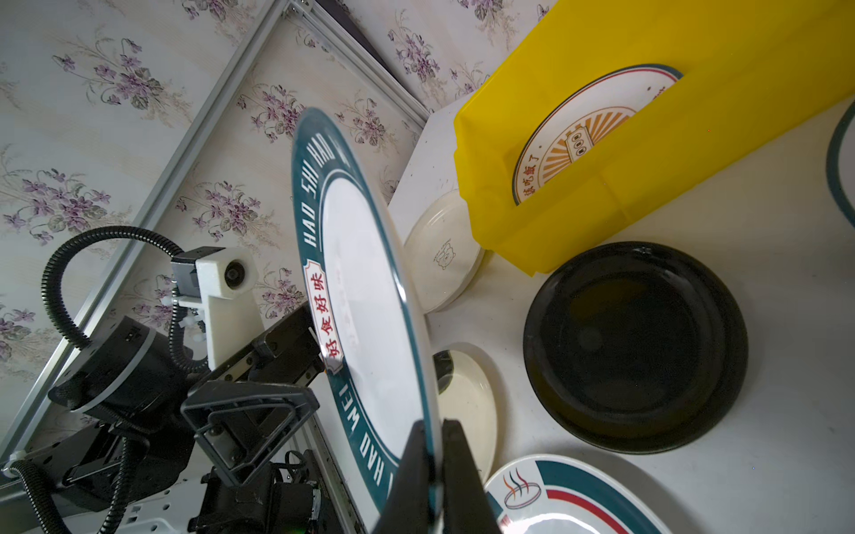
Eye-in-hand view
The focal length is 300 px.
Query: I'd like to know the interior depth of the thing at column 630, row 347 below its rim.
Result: approximately 15 millimeters
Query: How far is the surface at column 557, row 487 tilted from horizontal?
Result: approximately 28°
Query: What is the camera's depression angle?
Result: approximately 32°
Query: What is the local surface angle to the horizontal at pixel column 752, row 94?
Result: approximately 85°
